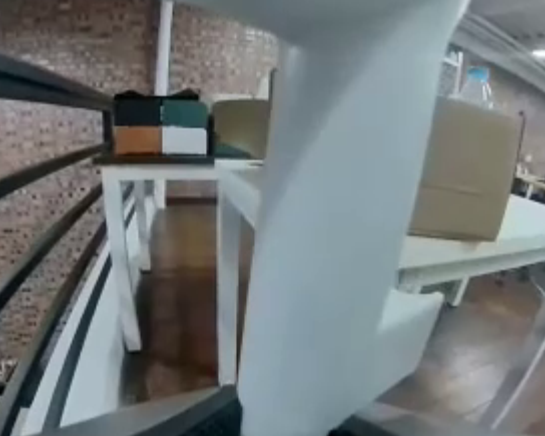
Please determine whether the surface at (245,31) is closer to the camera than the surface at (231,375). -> No
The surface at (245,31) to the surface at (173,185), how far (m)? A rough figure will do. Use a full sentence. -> The surface at (245,31) and the surface at (173,185) sit about 1.7 m from each other.
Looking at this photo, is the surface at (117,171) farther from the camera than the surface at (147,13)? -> No
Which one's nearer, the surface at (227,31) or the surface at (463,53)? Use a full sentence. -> Of the surface at (463,53) and the surface at (227,31), the one nearer the lens is the surface at (227,31).
